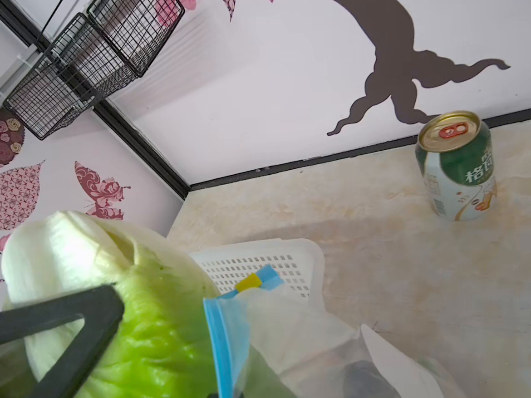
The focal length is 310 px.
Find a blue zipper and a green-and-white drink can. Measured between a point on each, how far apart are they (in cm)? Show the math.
Blue zipper: pixel (222, 347), depth ≈ 9.4 cm
Green-and-white drink can: pixel (457, 168), depth ≈ 31.3 cm
Difference in the image plane ≈ 25.9 cm
Depth difference = 31.3 - 9.4 = 21.9 cm
Distance = sqrt(difference in the image plane^2 + depth difference^2) = sqrt(25.9^2 + 21.9^2) = 33.9 cm
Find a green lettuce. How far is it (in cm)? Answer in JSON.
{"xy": [141, 390], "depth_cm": 11.1}
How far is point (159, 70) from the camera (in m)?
0.62
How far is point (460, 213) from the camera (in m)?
0.36
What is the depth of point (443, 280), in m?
0.35
